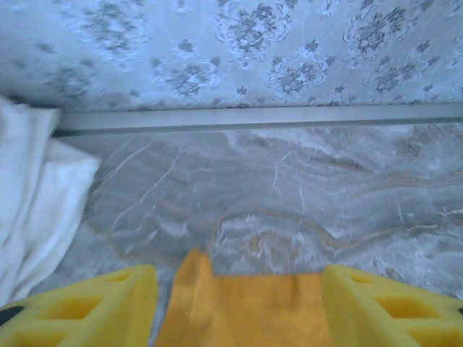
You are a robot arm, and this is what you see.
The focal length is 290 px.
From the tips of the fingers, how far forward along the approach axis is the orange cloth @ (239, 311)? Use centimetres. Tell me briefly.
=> 10 cm from the fingertips.
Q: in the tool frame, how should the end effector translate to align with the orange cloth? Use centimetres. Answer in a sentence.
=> Shift 0 cm to the right and 14 cm down.
